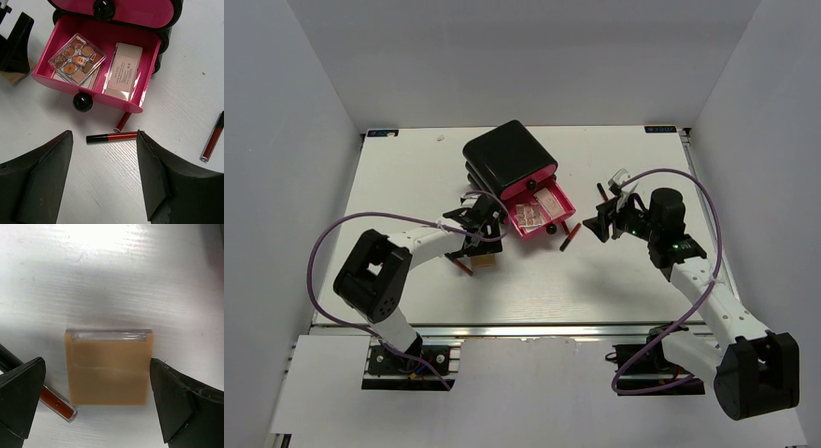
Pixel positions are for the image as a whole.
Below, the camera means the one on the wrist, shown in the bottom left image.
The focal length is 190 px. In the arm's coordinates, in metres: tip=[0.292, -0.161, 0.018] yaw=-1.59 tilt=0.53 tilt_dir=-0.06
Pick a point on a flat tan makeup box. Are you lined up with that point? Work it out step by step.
Flat tan makeup box: at (108, 368)
Going straight down, the gripper lands at: (96, 361)
Gap right in the image ≈ 0.009 m
Gap up in the image ≈ -0.006 m
Image right, in the arm's axes = (cos(yaw), sin(yaw)) = (cos(-1.59), sin(-1.59)) = (-0.019, -1.000)
Image up, in the arm's axes = (-sin(yaw), cos(yaw)) = (1.000, -0.019)
Move = gap right · image right + gap up · image up = 0.009 · (-0.019, -1.000) + (-0.006) · (1.000, -0.019) = (-0.006, -0.009) m
New position = tip + move = (0.292, -0.161) + (-0.006, -0.009) = (0.286, -0.170) m
Length of the move = √((-0.006)² + (-0.009)²) = 0.011 m
Lined up (within 0.02 m)? 0.011 < 0.02, so yes
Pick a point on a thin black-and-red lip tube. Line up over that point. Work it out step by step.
Thin black-and-red lip tube: at (1, 358)
Going straight down, the gripper lands at: (96, 361)
Gap right in the image ≈ -0.076 m
Gap up in the image ≈ 0.003 m
Image right, in the arm's axes = (cos(yaw), sin(yaw)) = (cos(-1.59), sin(-1.59)) = (-0.019, -1.000)
Image up, in the arm's axes = (-sin(yaw), cos(yaw)) = (1.000, -0.019)
Move = gap right · image right + gap up · image up = -0.076 · (-0.019, -1.000) + 0.003 · (1.000, -0.019) = (0.004, 0.076) m
New position = tip + move = (0.292, -0.161) + (0.004, 0.076) = (0.296, -0.085) m
Length of the move = √(0.004² + 0.076²) = 0.076 m
Already lined up (within 0.02 m)? 0.076 ≥ 0.02, so no
